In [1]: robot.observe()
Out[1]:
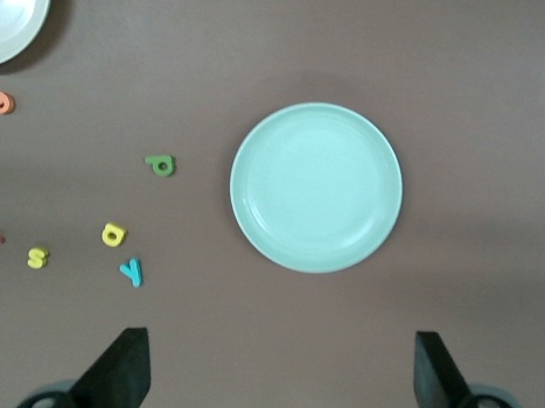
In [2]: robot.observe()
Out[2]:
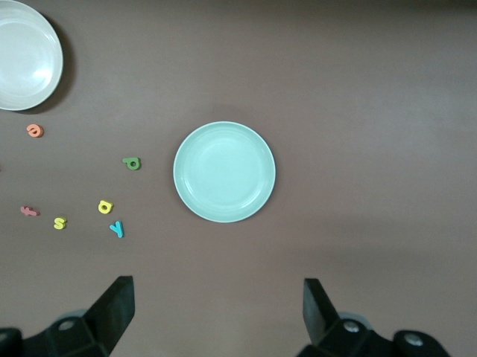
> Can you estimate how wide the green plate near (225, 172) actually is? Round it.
8 inches
